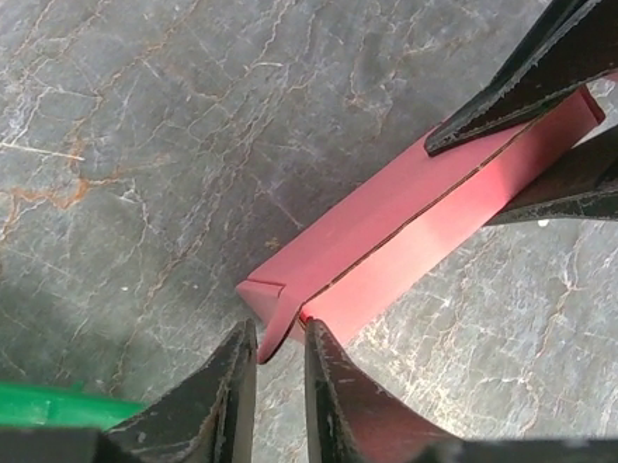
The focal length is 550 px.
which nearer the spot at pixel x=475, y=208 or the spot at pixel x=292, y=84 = spot at pixel x=475, y=208
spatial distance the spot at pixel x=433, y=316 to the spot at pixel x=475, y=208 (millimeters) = 90
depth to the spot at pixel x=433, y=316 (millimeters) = 254
